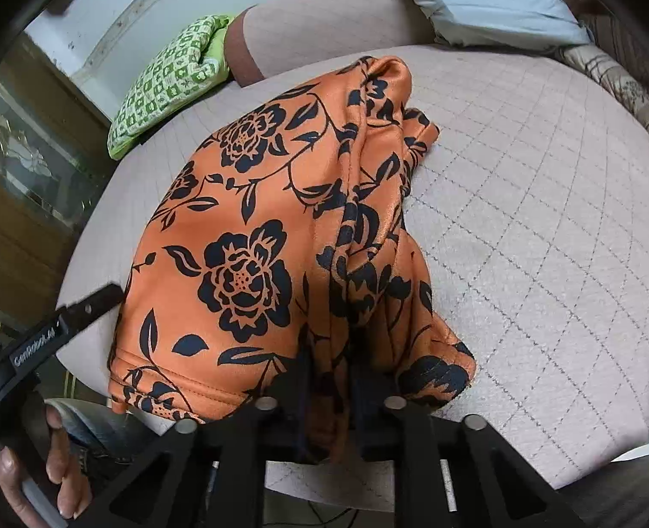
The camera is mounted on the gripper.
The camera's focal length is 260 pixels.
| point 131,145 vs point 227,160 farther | Point 131,145. |
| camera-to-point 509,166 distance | 17.2 centimeters. |
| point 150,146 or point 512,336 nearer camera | Point 512,336. |
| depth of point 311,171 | 15.7 centimeters. |
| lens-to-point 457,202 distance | 17.4 centimeters. |
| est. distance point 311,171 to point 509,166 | 16.6 centimeters. |
